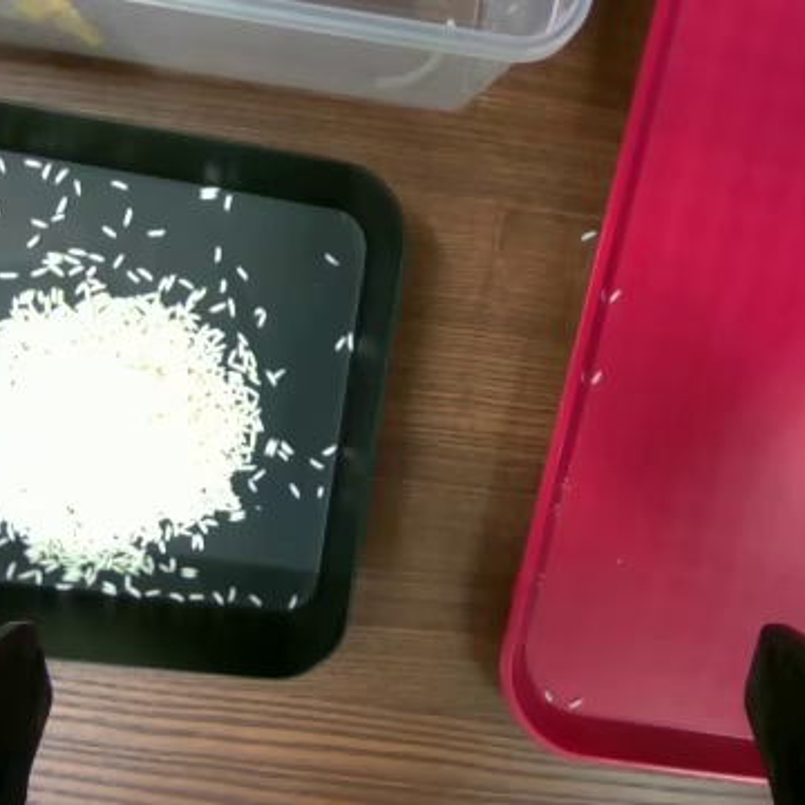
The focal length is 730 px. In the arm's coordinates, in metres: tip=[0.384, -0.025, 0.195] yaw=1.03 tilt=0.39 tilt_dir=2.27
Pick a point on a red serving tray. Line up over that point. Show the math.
Red serving tray: at (743, 510)
Spot straight below the gripper: (336, 443)
Error right in the picture ≈ 0.182 m
Error up in the picture ≈ -0.034 m
Picture right, in the arm's axes = (cos(yaw), sin(yaw)) = (cos(1.03), sin(1.03)) = (0.515, 0.857)
Picture up, in the arm's axes = (-sin(yaw), cos(yaw)) = (-0.857, 0.515)
Move = error right × picture right + error up × picture up = 0.182 × (0.515, 0.857) + (-0.034) × (-0.857, 0.515) = (0.123, 0.138) m
Goal = tip + move = (0.384, -0.025) + (0.123, 0.138) = (0.507, 0.113) m
Distance to move = √(0.123² + 0.138²) = 0.185 m
Lined up to begin with (within 0.02 m)? 0.185 ≥ 0.02, so no
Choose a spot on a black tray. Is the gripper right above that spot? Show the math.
Black tray: at (316, 204)
Spot straight below the gripper: (336, 443)
Error right in the picture ≈ -0.008 m
Error up in the picture ≈ 0.094 m
Picture right, in the arm's axes = (cos(yaw), sin(yaw)) = (cos(1.03), sin(1.03)) = (0.515, 0.857)
Picture up, in the arm's axes = (-sin(yaw), cos(yaw)) = (-0.857, 0.515)
Move = error right × picture right + error up × picture up = -0.008 × (0.515, 0.857) + 0.094 × (-0.857, 0.515) = (-0.085, 0.042) m
Goal = tip + move = (0.384, -0.025) + (-0.085, 0.042) = (0.299, 0.017) m
Distance to move = √((-0.085)² + 0.042²) = 0.095 m
Lined up (within 0.02 m)? 0.095 ≥ 0.02, so no
